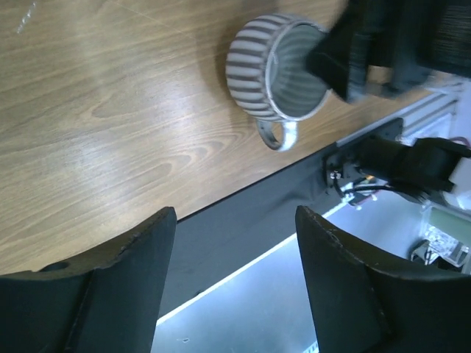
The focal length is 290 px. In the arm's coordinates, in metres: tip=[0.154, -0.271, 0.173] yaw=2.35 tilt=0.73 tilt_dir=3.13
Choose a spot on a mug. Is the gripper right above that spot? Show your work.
Mug: at (266, 59)
Where the gripper would land: (142, 141)
Error right in the image ~ 0.092 m
Error up in the image ~ 0.075 m
Image right, in the arm's axes = (cos(yaw), sin(yaw)) = (cos(2.35), sin(2.35)) = (-0.703, 0.711)
Image up, in the arm's axes = (-sin(yaw), cos(yaw)) = (-0.711, -0.703)
Move = error right * image right + error up * image up = 0.092 * (-0.703, 0.711) + 0.075 * (-0.711, -0.703) = (-0.118, 0.013) m
Target = tip + move = (0.154, -0.271) + (-0.118, 0.013) = (0.036, -0.258) m
Length of the move = sqrt((-0.118)**2 + 0.013**2) = 0.119 m
Lined up (within 0.02 m)? 0.119 >= 0.02, so no
